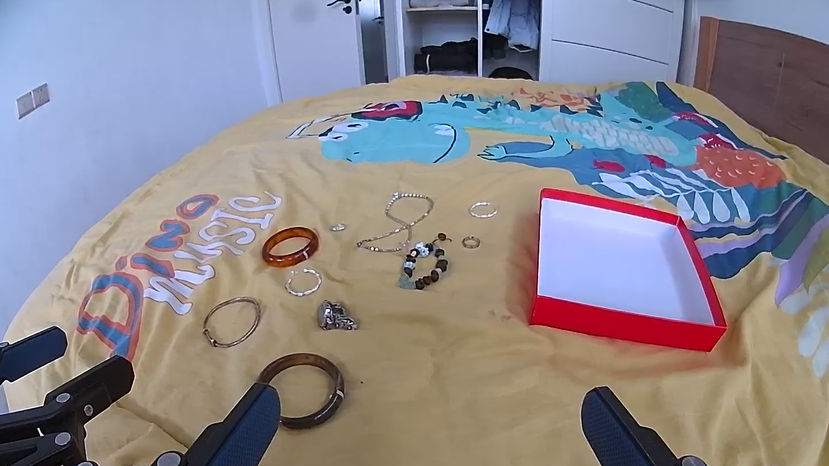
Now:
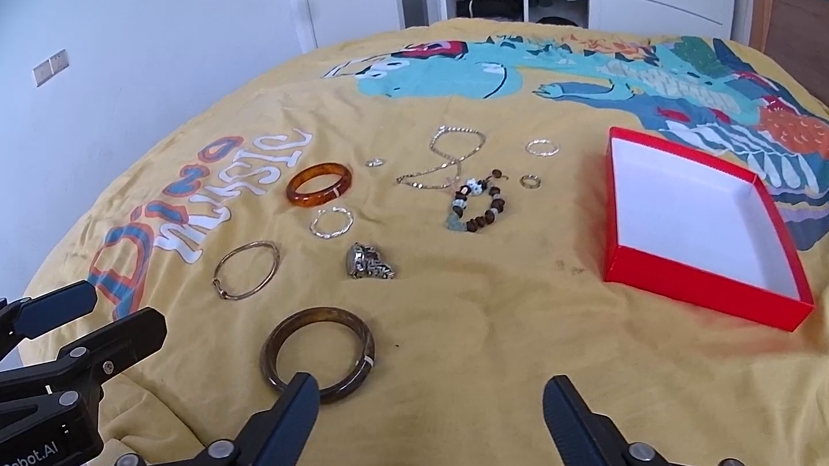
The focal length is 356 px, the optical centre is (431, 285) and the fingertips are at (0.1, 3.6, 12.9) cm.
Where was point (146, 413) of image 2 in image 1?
[153, 442]
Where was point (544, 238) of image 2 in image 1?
[479, 292]
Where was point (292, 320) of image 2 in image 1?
[276, 364]
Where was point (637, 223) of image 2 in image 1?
[559, 274]
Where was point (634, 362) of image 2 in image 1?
[553, 387]
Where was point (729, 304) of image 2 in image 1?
[643, 335]
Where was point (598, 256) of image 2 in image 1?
[524, 304]
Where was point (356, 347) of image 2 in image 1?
[329, 384]
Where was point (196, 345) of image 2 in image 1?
[194, 384]
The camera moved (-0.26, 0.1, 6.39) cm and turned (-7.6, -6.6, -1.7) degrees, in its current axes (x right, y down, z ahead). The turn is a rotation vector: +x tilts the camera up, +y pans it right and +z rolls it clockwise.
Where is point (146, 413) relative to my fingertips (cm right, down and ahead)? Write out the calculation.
In image 1: (153, 442)
Lens distortion: large, but it has little effect on this depth
Corrected for the turn = (153, 442) rotated by (7.6, 6.6, 1.7) degrees = (221, 372)
Parallax in x = 221 - 146 = 75 px
Pixels from centre = 221 - 431 = -210 px
Depth = (focal length * move right - pixels from centre * move ahead) / parallax = (356 * (-0.26) - (-210) * 6.39) / 75 = (-92.56 - (-1341.9)) / 75 = 1249.34 / 75 = 16.7 cm
Right of the camera ~ -18.9 cm
Down from the camera ~ 8.5 cm
From the fingertips = (right, down, depth) - fingertips = (-18.9, 8.5, 16.7) - (0.1, 3.6, 12.9) = (-19.0, 4.9, 3.8) cm
Would the fingertips close on that exact spot? no
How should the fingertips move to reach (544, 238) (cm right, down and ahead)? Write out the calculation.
In image 1: (479, 292)
Lens distortion: too large to triangulate
Depth ~ 27.6 cm
Right of the camera ~ 9.2 cm
Down from the camera ~ -3.8 cm
From the fingertips = (right, down, depth) - fingertips = (9.2, -3.8, 27.6) - (0.1, 3.6, 12.9) = (9.1, -7.4, 14.7) cm
Would the fingertips close on that exact spot? no
